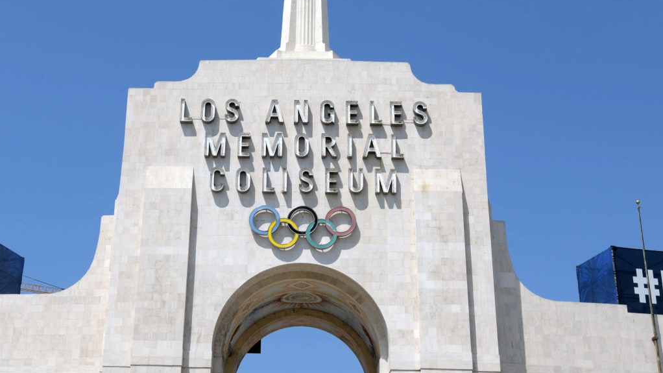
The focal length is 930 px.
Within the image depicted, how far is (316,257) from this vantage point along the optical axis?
40661 millimetres

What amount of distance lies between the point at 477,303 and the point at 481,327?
1.04 metres

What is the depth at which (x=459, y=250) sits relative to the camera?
40.7 metres

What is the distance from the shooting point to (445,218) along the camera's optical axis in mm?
41139

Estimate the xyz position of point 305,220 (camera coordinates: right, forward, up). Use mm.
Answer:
(-1159, 41168, -1487)

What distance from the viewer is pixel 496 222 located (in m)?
43.4

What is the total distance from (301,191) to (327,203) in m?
1.30

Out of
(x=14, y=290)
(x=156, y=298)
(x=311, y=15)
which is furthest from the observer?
(x=14, y=290)

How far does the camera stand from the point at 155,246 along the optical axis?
1580 inches

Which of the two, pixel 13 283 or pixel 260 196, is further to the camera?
pixel 13 283

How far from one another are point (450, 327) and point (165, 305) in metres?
12.0

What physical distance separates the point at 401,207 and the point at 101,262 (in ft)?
44.9

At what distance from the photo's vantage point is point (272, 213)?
4116cm

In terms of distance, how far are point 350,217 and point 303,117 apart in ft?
17.2

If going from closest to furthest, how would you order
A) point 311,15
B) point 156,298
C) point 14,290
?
1. point 156,298
2. point 311,15
3. point 14,290

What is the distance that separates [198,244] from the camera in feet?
133

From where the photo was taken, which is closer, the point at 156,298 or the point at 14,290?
the point at 156,298

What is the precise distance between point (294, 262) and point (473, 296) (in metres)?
7.88

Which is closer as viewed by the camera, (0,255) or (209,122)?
(209,122)

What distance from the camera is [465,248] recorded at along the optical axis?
40951 millimetres

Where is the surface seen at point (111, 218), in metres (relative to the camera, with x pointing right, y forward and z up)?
(-10.04, 42.58, -1.45)

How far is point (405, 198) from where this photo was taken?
137 ft

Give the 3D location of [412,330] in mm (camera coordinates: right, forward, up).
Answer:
(3456, 39651, -6114)
